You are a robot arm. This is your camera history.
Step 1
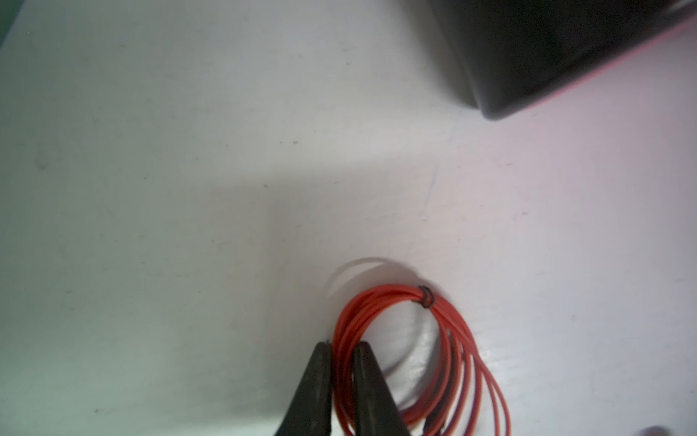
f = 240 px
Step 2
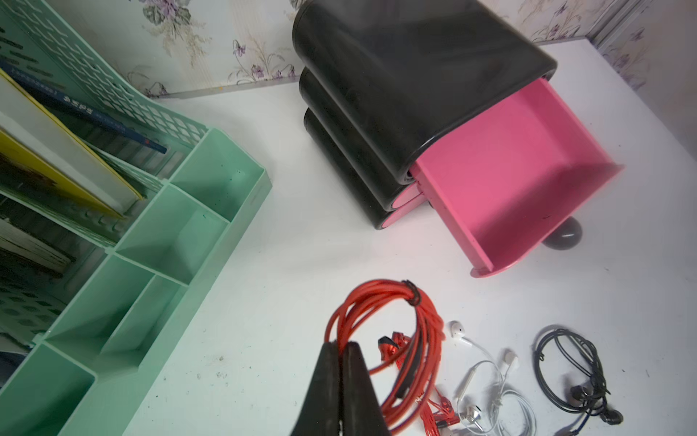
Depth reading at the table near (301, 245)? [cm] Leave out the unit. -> 33.8
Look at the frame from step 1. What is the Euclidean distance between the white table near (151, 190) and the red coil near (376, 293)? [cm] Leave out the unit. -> 9.4
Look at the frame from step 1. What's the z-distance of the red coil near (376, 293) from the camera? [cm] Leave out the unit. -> 9.7
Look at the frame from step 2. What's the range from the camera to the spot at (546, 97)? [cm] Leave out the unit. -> 24.4
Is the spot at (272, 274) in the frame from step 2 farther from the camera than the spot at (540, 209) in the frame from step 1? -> yes
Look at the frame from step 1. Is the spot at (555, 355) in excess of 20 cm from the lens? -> no
